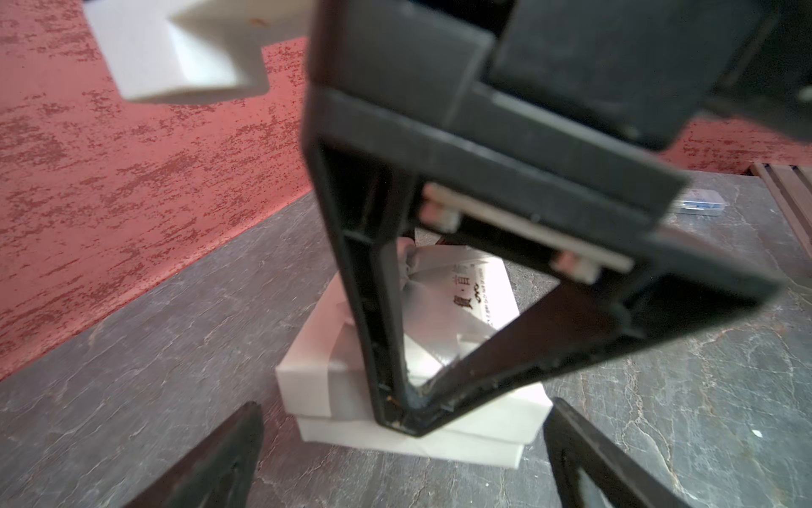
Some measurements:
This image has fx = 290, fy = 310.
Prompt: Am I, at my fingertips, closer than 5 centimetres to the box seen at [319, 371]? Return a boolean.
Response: true

